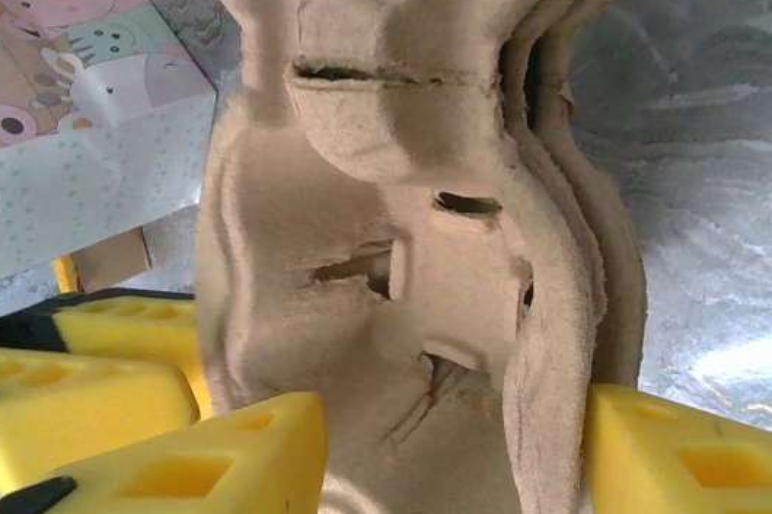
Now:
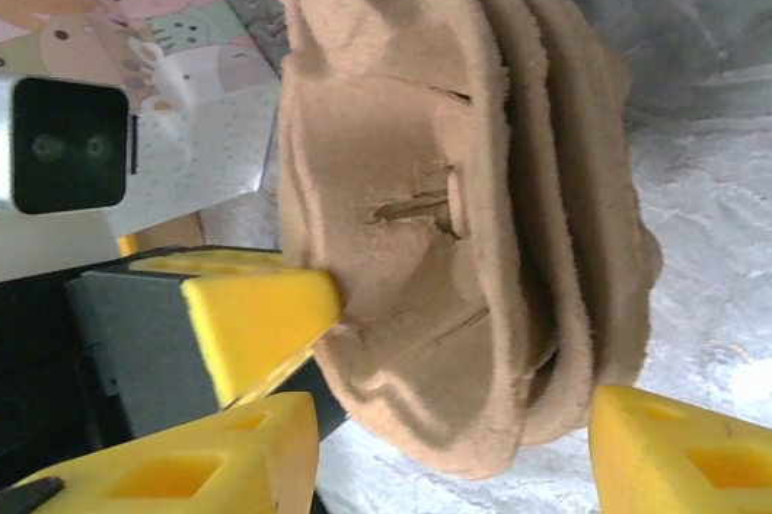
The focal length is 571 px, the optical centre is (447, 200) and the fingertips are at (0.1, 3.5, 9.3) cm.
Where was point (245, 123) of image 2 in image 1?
[178, 136]
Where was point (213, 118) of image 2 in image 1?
[142, 134]
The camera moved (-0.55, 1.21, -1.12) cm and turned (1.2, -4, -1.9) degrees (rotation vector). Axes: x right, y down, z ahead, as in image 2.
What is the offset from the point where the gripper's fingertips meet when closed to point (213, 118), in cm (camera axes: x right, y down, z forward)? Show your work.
Match in image 1: (142, 134)
Lens distortion: small
Corrected for the turn = (142, 134) rotated by (-1.2, 4, 1.9) degrees = (194, 139)
Shift in y = 139 - 118 = 21 px
Pixels from centre = 139 - 200 = -61 px
Depth = (focal length × move down - pixels from centre × move ahead) / shift = (571 × 1.21 - (-61) × (-1.12)) / 21 = (690.91 - 68.32) / 21 = 622.59 / 21 = 29.6 cm
Right of the camera = (x - centre x) × depth / focal length = (213 - 447) × 29.6 / 571 = -12.1 cm
Down from the camera = (y - centre y) × depth / focal length = (118 - 200) × 29.6 / 571 = -4.3 cm
From the fingertips = (right, down, depth) - fingertips = (-12.1, -4.3, 29.6) - (0.1, 3.5, 9.3) = (-12.2, -7.8, 20.3) cm
Between the fingers? no
